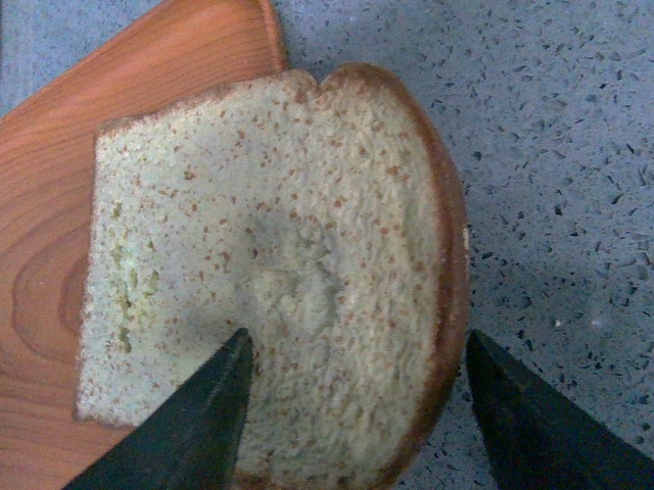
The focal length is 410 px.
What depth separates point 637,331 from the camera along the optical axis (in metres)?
0.097

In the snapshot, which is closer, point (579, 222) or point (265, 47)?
point (579, 222)

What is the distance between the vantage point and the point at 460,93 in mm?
118

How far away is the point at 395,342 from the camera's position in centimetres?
8.5

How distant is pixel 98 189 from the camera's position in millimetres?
145

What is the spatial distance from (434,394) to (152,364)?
0.287ft

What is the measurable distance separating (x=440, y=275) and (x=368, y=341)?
0.070ft

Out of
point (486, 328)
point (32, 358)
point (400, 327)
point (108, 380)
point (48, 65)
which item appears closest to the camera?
point (400, 327)

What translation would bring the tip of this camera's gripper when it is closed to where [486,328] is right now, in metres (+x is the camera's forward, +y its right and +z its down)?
(0.010, 0.035, -0.001)

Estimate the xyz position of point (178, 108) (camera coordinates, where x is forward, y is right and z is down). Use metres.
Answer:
(0.129, -0.047, -0.045)

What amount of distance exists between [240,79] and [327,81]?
0.208ft

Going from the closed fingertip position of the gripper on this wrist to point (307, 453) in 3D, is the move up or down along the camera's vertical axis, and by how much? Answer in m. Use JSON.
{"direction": "down", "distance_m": 0.024}

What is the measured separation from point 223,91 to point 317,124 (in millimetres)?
37

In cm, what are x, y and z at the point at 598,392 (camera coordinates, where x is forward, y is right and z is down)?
(9.9, 6.6, 3.5)

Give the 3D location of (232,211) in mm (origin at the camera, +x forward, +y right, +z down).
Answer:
(112, -26, -11)

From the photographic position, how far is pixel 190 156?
0.123m

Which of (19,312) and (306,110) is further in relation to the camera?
(19,312)

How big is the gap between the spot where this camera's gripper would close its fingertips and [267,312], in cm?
2.4

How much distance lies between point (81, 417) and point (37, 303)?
0.080 m

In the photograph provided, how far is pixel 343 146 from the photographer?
0.315 ft

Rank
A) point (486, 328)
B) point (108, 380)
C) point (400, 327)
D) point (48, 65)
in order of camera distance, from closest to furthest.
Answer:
point (400, 327), point (486, 328), point (108, 380), point (48, 65)

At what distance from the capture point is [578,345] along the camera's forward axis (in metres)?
0.101

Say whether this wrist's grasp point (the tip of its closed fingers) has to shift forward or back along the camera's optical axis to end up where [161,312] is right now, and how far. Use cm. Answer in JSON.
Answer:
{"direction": "forward", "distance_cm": 2.4}

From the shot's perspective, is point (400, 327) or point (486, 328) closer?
point (400, 327)

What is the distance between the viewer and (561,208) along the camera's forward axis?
105 millimetres

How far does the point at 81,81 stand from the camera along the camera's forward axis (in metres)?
0.193

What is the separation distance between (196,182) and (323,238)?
0.048 m
